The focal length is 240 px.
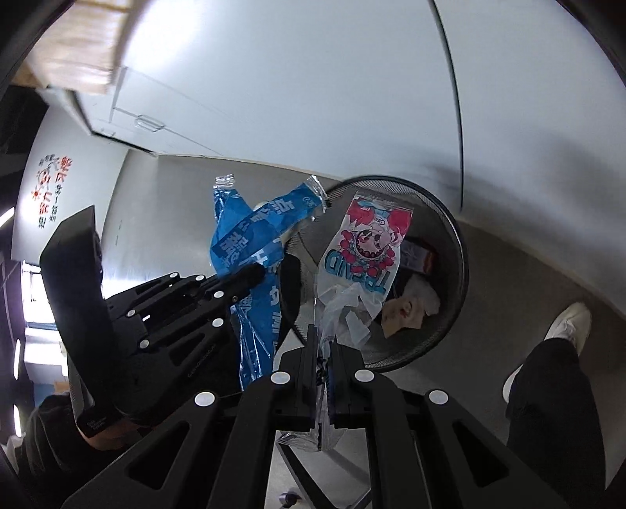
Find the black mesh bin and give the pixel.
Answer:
(457, 250)

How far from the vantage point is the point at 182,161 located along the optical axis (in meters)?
1.242

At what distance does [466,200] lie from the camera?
1.021 feet

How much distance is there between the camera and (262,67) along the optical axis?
0.590 feet

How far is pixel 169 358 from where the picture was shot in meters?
0.108

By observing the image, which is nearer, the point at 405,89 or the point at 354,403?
the point at 354,403

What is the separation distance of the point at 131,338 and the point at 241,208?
136 mm

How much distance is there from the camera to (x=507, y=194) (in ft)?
0.707

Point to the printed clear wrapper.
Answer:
(363, 250)

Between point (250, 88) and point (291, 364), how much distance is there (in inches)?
12.11

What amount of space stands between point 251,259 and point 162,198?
161.0 cm

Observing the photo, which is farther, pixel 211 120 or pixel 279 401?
pixel 211 120

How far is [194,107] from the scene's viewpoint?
329mm

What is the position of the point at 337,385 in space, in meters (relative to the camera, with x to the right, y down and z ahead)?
(0.008, 0.042, 0.081)

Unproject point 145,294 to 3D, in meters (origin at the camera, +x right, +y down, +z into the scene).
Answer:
(-0.130, 0.019, 0.150)

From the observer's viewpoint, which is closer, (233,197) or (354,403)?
(354,403)

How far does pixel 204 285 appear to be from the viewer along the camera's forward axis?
0.552 ft

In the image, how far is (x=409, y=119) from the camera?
0.192 m

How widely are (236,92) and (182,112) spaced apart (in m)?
0.231
